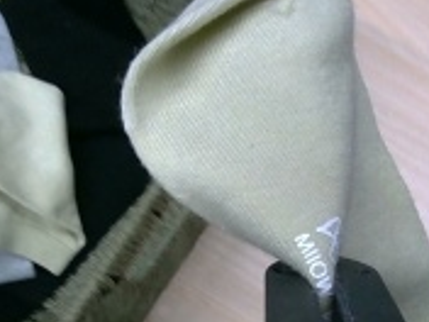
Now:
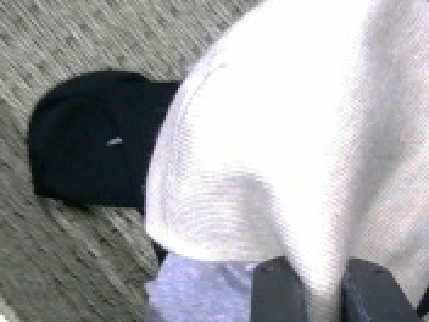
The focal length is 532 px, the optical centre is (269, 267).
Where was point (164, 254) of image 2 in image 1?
out of view
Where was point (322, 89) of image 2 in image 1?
out of view
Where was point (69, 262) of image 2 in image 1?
out of view
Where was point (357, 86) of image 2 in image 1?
out of view
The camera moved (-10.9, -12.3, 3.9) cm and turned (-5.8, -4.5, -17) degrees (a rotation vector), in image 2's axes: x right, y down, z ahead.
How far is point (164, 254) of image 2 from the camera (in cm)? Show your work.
Match in image 1: out of view, so can't triangulate
Depth ≈ 28.2 cm
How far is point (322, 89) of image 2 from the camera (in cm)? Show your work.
Match in image 1: out of view, so can't triangulate
Depth ≈ 9.7 cm
